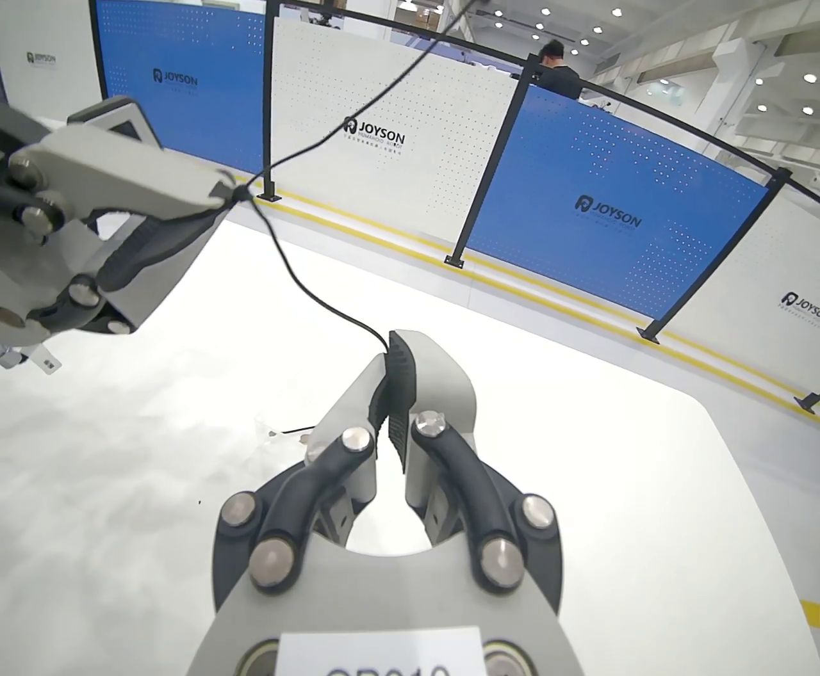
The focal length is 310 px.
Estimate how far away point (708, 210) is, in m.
1.520
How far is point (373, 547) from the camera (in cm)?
24.6
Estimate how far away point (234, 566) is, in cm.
6.3
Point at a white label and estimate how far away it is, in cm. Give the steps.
Location: (453, 651)
Edges: (278, 651), (482, 651)
Apparent size = 482 - 278 = 204 px
Physical size ≈ 3.3 cm
Depth = focal length * physical size / apparent size = 310 * 3.3 / 204 = 5.0 cm
